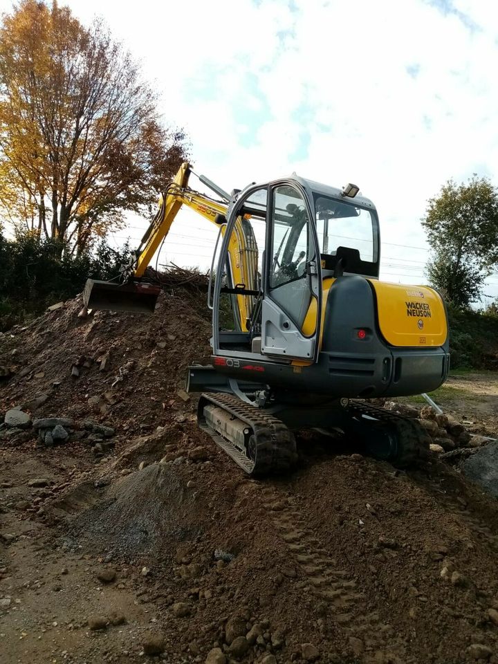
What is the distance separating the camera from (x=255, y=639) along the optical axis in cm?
285

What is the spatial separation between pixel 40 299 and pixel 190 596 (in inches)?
514

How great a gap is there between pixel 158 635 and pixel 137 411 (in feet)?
16.2

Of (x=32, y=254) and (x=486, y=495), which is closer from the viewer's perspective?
(x=486, y=495)

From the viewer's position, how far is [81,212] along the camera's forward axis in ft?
63.4

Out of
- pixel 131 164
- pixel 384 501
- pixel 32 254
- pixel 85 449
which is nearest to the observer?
pixel 384 501

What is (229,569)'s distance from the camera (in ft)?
11.4

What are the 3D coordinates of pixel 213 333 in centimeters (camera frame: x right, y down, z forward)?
(-40, 2, 594)

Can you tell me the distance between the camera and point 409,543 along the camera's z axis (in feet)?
12.2

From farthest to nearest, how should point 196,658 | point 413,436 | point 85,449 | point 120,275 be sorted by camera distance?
1. point 120,275
2. point 85,449
3. point 413,436
4. point 196,658

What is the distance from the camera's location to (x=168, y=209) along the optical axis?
26.0 ft

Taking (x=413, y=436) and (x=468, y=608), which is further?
(x=413, y=436)

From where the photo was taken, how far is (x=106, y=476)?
5.28m

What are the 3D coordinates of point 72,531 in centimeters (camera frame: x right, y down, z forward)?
(-140, 158, 420)

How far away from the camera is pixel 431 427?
22.3ft

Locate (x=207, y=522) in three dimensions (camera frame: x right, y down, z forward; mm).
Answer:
(-318, 1473, 4094)

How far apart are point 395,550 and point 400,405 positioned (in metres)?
4.56

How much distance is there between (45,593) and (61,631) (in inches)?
17.6

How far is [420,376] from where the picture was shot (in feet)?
15.8

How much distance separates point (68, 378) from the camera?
8609mm

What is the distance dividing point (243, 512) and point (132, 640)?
1.39 m

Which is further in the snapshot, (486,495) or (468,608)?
(486,495)

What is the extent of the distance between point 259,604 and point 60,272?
554 inches
